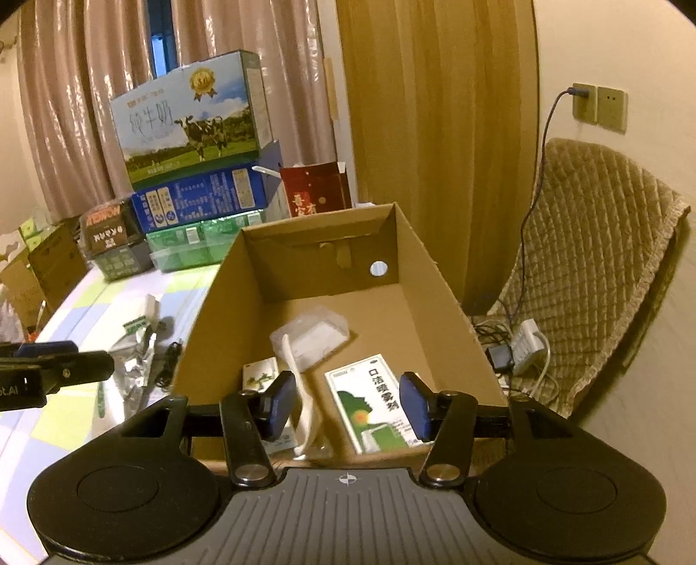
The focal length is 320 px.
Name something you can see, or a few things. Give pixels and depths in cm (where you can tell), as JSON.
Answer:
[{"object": "white spoon", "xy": [292, 361], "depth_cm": 33.1}, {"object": "quilted chair", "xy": [600, 261], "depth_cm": 48.0}, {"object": "small green box", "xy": [261, 376], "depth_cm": 32.1}, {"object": "clear plastic tub", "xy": [320, 333]}, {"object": "cardboard box", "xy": [440, 278], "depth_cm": 26.3}]

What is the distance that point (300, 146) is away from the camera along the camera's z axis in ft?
4.631

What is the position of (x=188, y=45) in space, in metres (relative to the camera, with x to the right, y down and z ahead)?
(-0.733, -1.187, 1.031)

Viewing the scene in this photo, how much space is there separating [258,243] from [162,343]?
0.218m

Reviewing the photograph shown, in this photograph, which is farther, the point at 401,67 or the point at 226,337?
the point at 401,67

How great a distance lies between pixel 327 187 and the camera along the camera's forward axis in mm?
507

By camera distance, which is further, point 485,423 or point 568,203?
point 568,203

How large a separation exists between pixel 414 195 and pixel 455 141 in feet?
0.565

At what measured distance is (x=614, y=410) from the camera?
1.725 ft

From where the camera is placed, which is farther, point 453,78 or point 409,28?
point 453,78

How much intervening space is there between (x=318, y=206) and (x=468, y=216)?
467 mm

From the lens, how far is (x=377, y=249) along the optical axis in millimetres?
444

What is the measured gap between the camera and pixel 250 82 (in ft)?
1.389

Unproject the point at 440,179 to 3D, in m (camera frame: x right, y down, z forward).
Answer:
(0.231, -0.297, 0.741)

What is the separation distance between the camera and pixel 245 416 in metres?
0.080

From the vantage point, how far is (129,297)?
560 millimetres

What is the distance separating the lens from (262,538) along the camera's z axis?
4.0 centimetres

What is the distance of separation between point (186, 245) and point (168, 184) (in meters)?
0.126
